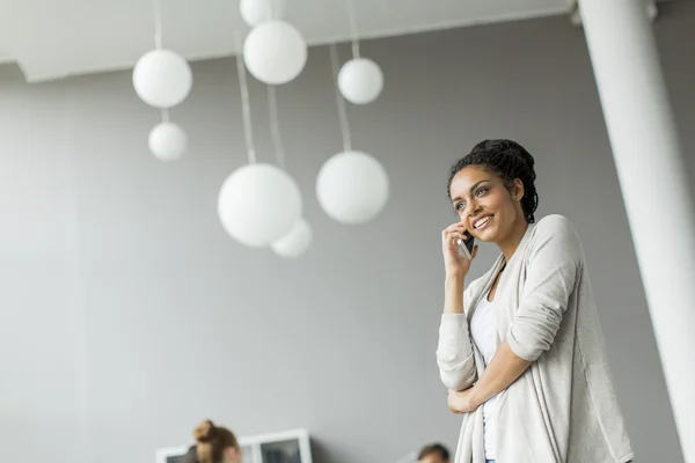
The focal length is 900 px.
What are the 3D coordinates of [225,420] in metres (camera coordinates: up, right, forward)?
(-1.13, -0.73, 5.41)

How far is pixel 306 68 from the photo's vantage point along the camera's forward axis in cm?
601

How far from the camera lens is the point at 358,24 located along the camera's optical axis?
589 cm

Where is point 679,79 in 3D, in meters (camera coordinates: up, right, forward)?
(1.02, 2.22, 6.04)

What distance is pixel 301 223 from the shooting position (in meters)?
4.42

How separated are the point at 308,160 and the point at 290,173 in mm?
146

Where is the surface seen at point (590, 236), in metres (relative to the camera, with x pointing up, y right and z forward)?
(-0.03, 1.53, 5.71)

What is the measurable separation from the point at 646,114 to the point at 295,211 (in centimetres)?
262

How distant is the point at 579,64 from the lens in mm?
6031

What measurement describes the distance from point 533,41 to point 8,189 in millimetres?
3569

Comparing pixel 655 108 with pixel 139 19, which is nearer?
pixel 655 108

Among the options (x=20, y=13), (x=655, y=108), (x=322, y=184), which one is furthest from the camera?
(x=20, y=13)

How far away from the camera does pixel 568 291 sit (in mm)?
1387

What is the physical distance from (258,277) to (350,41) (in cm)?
170

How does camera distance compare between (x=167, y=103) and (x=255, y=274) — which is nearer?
(x=167, y=103)

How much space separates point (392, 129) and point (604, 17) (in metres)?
1.77

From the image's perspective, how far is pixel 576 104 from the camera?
5.97 m

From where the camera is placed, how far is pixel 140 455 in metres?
5.34

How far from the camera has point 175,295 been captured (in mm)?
5582

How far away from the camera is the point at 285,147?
231 inches

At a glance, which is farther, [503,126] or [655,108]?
[503,126]

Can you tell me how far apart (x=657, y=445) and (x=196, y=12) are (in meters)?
3.79

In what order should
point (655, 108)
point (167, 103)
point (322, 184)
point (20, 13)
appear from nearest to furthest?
point (322, 184), point (167, 103), point (655, 108), point (20, 13)
